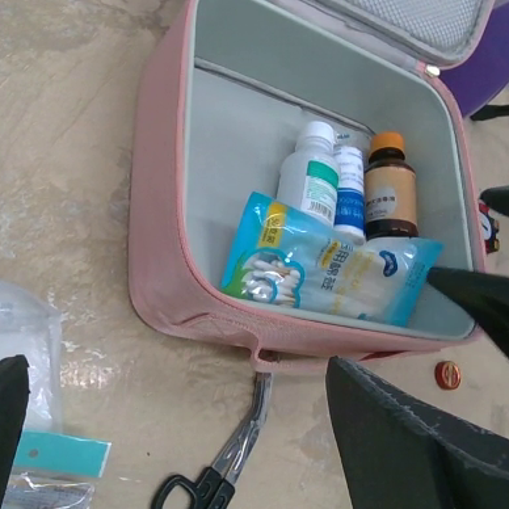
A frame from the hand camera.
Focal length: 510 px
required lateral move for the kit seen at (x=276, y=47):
right
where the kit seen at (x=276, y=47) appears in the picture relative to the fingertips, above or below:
above
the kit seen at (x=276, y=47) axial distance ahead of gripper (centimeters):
31
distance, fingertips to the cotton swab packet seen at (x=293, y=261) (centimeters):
22
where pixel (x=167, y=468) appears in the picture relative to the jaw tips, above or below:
below
